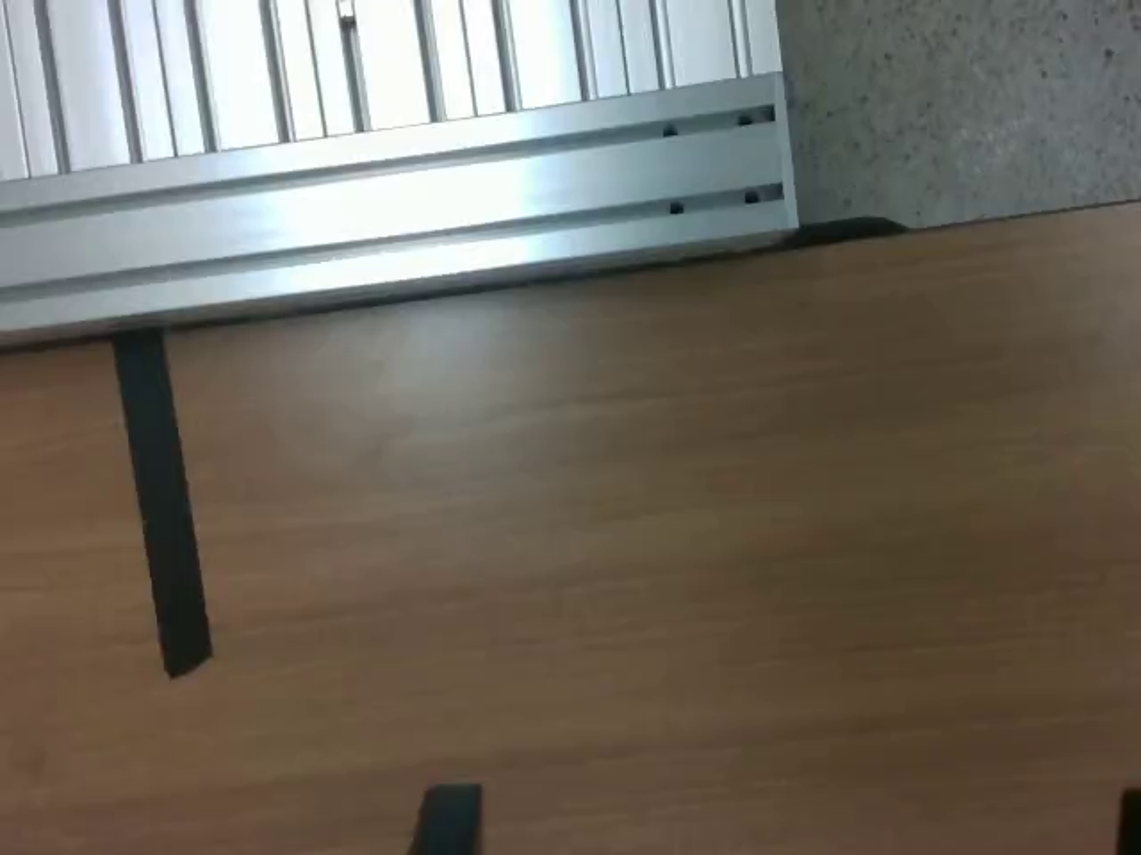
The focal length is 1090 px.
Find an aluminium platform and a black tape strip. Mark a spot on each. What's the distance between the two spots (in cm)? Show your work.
Aluminium platform: pixel (393, 180), depth ≈ 46.0 cm
Black tape strip: pixel (161, 499), depth ≈ 50.6 cm
Difference across the image ≈ 17.8 cm
Depth difference = 50.6 − 46.0 = 4.6 cm
Distance = √(difference across the image² + depth difference²) = √(17.8² + 4.6²) = 18.4 cm
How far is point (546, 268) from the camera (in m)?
0.468
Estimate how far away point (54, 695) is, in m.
0.512
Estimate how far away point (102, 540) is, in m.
0.508
